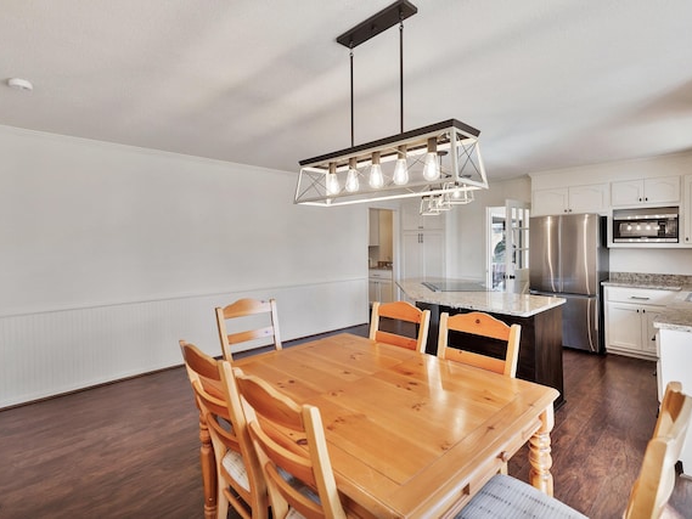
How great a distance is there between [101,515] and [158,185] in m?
3.05

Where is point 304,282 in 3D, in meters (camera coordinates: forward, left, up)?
(5.28, 0.59, -0.33)

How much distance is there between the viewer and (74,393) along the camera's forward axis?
3.46 metres

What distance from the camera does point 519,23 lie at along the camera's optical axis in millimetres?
1677

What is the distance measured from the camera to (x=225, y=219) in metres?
4.47

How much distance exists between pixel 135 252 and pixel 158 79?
214 centimetres

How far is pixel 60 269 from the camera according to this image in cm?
342

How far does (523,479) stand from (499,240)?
435 cm

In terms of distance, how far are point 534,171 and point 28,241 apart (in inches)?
224

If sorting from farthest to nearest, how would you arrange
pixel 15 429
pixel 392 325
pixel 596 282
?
pixel 392 325
pixel 596 282
pixel 15 429

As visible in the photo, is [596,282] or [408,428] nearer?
[408,428]

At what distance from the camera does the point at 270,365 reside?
1.94 metres

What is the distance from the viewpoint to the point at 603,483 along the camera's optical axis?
6.57 ft

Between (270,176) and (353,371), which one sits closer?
(353,371)

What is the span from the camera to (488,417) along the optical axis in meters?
1.29

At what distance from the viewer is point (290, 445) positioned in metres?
1.09

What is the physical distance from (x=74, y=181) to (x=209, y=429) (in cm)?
308

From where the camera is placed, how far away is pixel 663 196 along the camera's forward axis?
4063 millimetres

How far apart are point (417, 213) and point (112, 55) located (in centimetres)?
514

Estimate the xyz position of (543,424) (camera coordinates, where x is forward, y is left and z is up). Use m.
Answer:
(1.43, -0.78, -0.65)

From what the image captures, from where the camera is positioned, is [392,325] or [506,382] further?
[392,325]

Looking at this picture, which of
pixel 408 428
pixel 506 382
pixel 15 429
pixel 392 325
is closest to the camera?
pixel 408 428

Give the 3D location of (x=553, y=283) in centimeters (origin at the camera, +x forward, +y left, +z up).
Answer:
(457, -265, -31)
